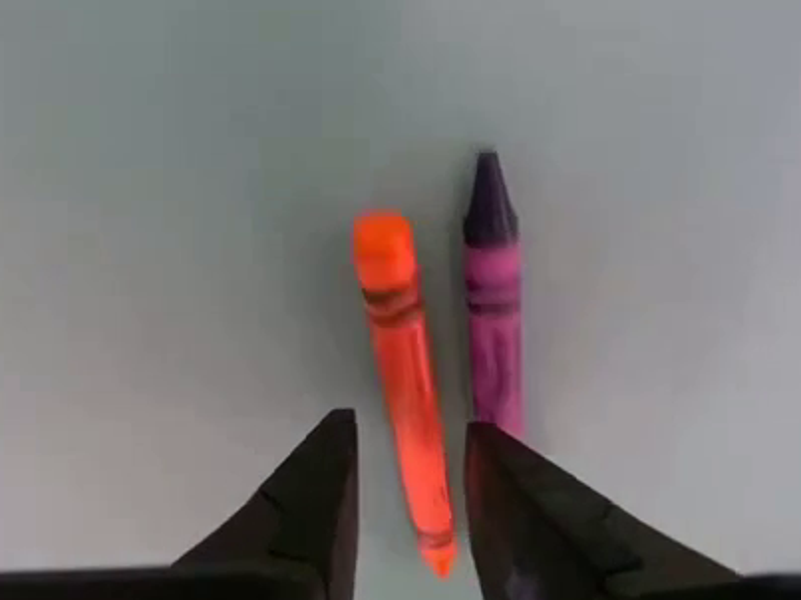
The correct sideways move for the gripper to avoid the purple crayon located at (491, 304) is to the left.
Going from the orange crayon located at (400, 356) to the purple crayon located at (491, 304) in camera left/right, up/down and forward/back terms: 15 millimeters to the right, 9 millimeters up and 1 millimeter back.
